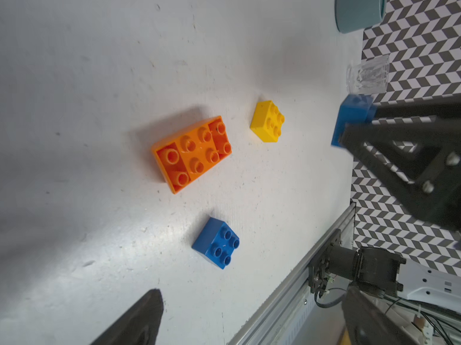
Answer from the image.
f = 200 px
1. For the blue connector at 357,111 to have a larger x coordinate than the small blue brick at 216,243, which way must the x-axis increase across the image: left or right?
Right.
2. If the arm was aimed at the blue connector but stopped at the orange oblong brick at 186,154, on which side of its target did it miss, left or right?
Left.
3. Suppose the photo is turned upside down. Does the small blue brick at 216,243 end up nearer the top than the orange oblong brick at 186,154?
Yes.
